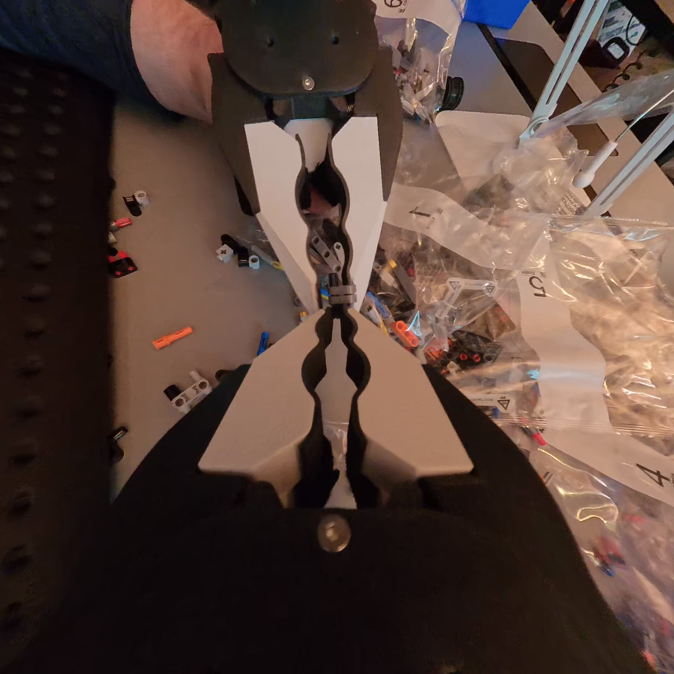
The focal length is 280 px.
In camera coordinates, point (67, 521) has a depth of 0.134 meters.
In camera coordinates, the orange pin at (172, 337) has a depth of 0.188 meters.
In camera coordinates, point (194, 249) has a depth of 0.220 meters.
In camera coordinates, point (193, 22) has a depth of 0.185 meters.
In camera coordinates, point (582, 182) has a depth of 0.185 meters.
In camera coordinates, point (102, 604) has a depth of 0.043 meters.
